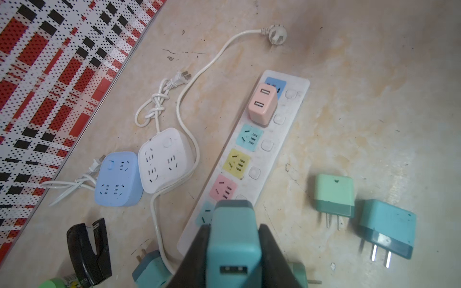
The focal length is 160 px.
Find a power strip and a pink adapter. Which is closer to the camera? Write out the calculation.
Power strip: pixel (251, 149), depth ≈ 24.3 cm
Pink adapter: pixel (262, 104), depth ≈ 20.9 cm
Depths: 20.9 < 24.3
Closer to the camera: pink adapter
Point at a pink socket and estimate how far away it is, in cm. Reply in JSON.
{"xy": [222, 187], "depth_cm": 24.1}
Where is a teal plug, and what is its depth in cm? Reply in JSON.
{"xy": [233, 249], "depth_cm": 7.2}
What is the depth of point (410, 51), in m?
0.24
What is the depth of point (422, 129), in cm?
21.0
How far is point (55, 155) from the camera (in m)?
0.45
